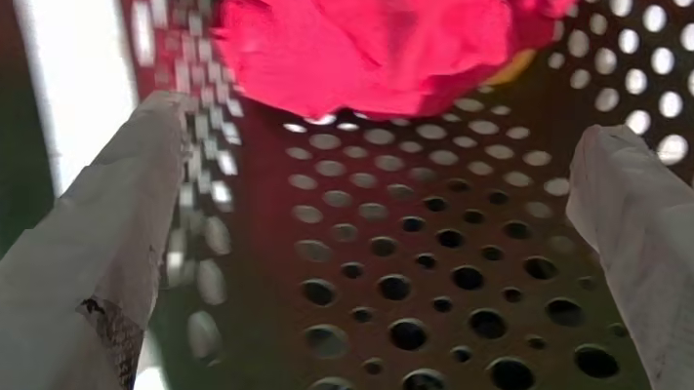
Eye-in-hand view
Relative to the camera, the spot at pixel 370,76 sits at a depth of 32.0 centimetres.
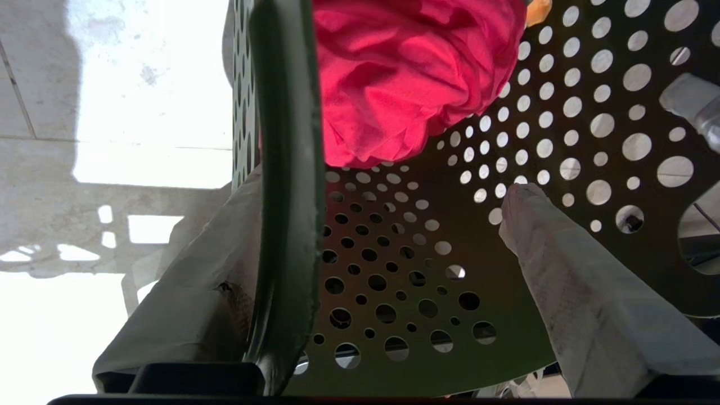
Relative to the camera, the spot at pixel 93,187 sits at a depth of 45.0 centimetres.
